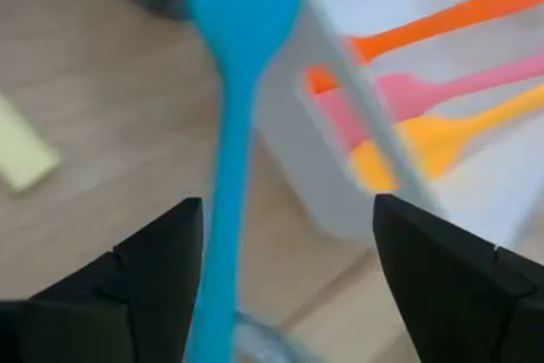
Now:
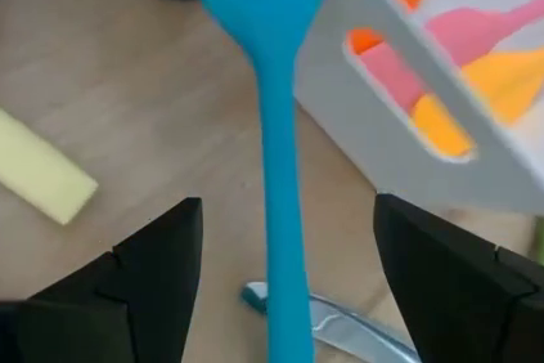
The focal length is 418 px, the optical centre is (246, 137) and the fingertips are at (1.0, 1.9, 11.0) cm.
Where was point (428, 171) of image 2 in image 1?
[357, 202]
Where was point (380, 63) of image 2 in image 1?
[334, 106]
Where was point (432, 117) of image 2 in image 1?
[370, 162]
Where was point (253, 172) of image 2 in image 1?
[203, 179]
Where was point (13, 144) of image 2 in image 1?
out of view
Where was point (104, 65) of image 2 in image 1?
[81, 57]
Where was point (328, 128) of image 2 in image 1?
[277, 155]
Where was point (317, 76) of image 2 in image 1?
[274, 105]
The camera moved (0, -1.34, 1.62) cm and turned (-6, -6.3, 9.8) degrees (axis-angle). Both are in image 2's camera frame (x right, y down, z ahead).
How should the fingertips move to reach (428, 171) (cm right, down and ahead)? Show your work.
In image 1: (357, 202)
Lens distortion: small
Without the rotation = (357, 202) rotated by (6, 6.3, -9.8) degrees = (413, 135)
Disparity in y = 135 - 171 = -36 px
Pixels from centre = 135 - 137 = -2 px
Depth = (focal length * move down - pixels from centre * move ahead) / disparity = (418 * (-1.34) - (-2) * 1.62) / (-36) = (-560.12 - (-3.24)) / (-36) = -556.88 / (-36) = 15.5 cm
Right of the camera = (x - centre x) * depth / focal length = (428 - 246) * 15.5 / 418 = 6.7 cm
Down from the camera = (y - centre y) * depth / focal length = (171 - 137) * 15.5 / 418 = 1.3 cm
Offset = (right, down, depth) - fingertips = (6.7, 1.3, 15.5) - (1.0, 1.9, 11.0) = (5.7, -0.6, 4.5) cm
Between the fingers? no
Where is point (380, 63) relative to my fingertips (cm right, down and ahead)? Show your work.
In image 1: (334, 106)
Lens distortion: small
Without the rotation = (334, 106) rotated by (6, 6.3, -9.8) degrees = (374, 41)
Disparity in y = 41 - 63 = -22 px
Pixels from centre = 41 - 137 = -96 px
Depth = (focal length * move down - pixels from centre * move ahead) / disparity = (418 * (-1.34) - (-96) * 1.62) / (-22) = (-560.12 - (-155.52)) / (-22) = -404.6 / (-22) = 18.4 cm
Right of the camera = (x - centre x) * depth / focal length = (380 - 246) * 18.4 / 418 = 5.9 cm
Down from the camera = (y - centre y) * depth / focal length = (63 - 137) * 18.4 / 418 = -3.3 cm
Offset = (right, down, depth) - fingertips = (5.9, -3.3, 18.4) - (1.0, 1.9, 11.0) = (4.9, -5.2, 7.4) cm
Between the fingers? no
